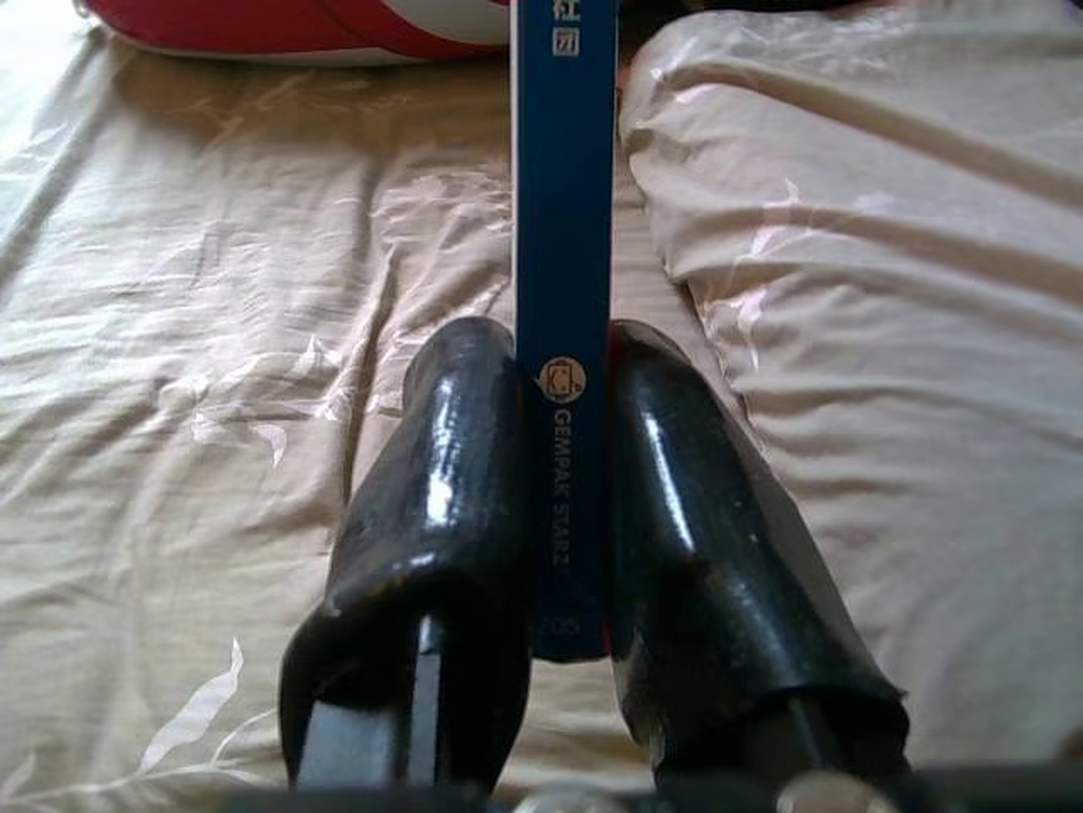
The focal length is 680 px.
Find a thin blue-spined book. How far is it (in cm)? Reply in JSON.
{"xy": [564, 254], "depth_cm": 7.3}
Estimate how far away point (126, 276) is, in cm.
52.7
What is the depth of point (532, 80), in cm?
7.0
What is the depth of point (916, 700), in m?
0.289
